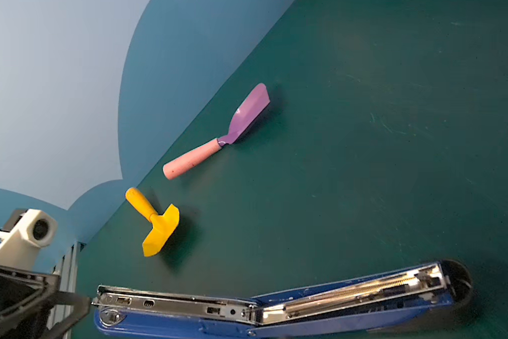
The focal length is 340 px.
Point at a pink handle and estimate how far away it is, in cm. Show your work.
Pixel: (195, 157)
Edges: (164, 174), (219, 144)
Size in pixels = sqrt((219 - 164)^2 + (174 - 144)^2) = 63 px
Real size: about 9.8 cm
Distance from the camera = focal length * real size / size in pixels = 340 * 9.8 / 63 = 52.9 cm
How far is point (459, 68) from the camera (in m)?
0.287
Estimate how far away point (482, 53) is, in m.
0.279
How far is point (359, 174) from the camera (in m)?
0.296
